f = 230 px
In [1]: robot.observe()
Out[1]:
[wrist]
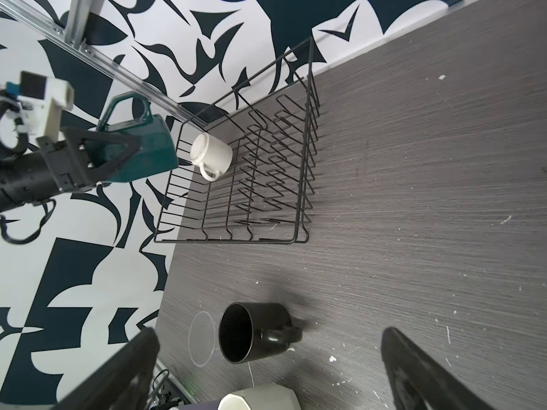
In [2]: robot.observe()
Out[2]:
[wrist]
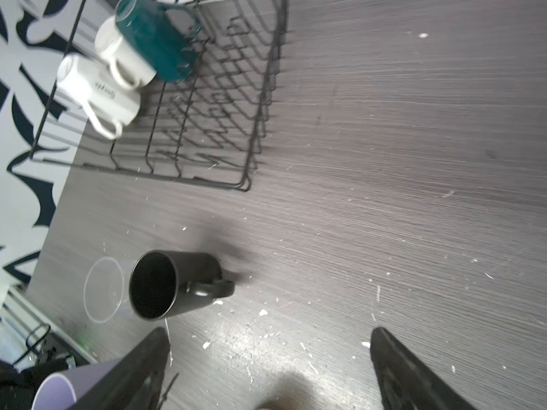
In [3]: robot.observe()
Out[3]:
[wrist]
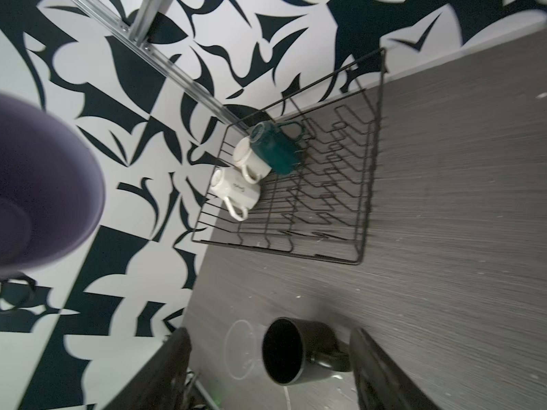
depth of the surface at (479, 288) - 280 millimetres
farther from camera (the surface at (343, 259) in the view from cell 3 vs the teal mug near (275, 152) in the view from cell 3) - the teal mug near (275, 152) in the view from cell 3
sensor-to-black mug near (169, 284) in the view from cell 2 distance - 346 millimetres
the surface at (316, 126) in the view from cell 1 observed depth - 486 millimetres
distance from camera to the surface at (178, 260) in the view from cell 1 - 713 millimetres
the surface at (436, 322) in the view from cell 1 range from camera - 273 millimetres
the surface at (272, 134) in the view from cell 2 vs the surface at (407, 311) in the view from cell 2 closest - the surface at (407, 311) in the view from cell 2
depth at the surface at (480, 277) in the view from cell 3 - 283 millimetres
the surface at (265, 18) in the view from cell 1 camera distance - 483 millimetres
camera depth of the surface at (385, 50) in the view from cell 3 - 468 millimetres
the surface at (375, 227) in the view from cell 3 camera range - 395 millimetres
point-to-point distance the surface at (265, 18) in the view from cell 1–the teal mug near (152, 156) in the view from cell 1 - 368 millimetres
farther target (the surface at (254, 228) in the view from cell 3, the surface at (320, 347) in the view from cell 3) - the surface at (254, 228) in the view from cell 3
